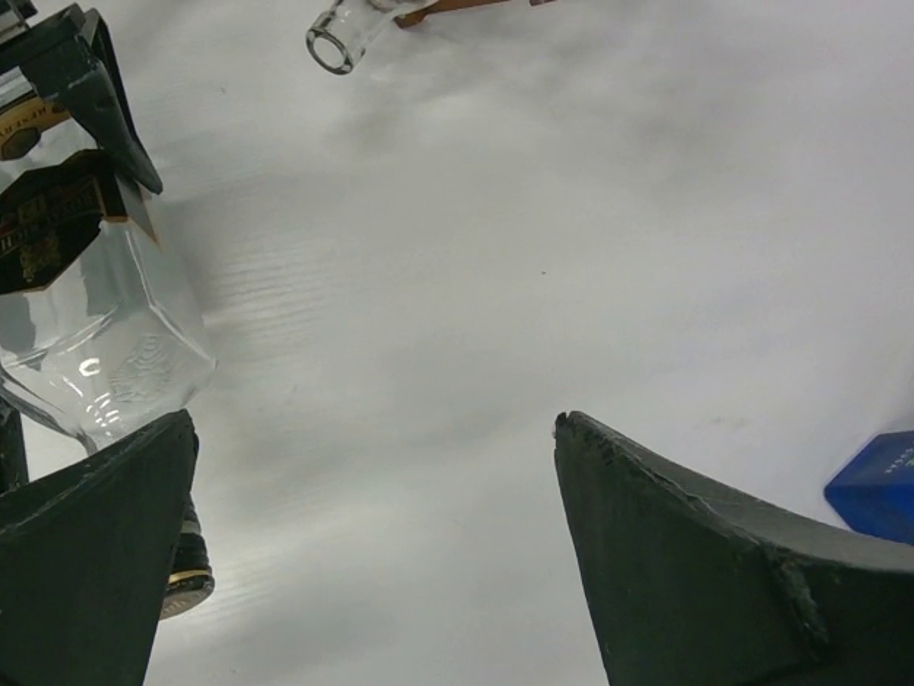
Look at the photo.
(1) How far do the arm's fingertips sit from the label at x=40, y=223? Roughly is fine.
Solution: roughly 17 cm
